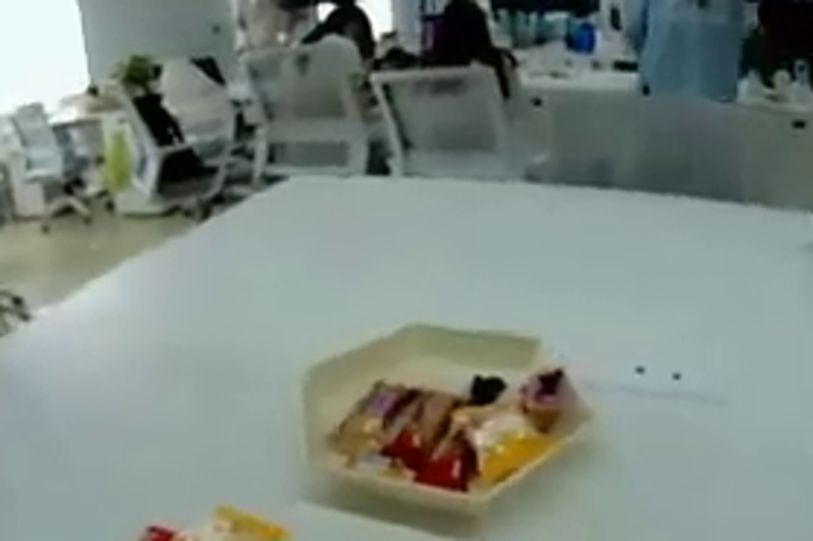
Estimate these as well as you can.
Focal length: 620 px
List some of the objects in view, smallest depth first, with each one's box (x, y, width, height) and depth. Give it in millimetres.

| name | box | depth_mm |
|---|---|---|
| snack packet | [465, 406, 91, 82] | 375 |
| snack packet | [518, 368, 58, 65] | 420 |
| snack packet | [383, 389, 82, 85] | 423 |
| snack packet | [330, 380, 88, 82] | 437 |
| beige hexagonal tray | [301, 325, 293, 190] | 524 |
| white office chair | [371, 67, 155, 114] | 1932 |
| white office chair | [246, 41, 125, 137] | 2311 |
| white office chair | [123, 94, 111, 119] | 2409 |
| white office chair | [12, 102, 82, 129] | 4021 |

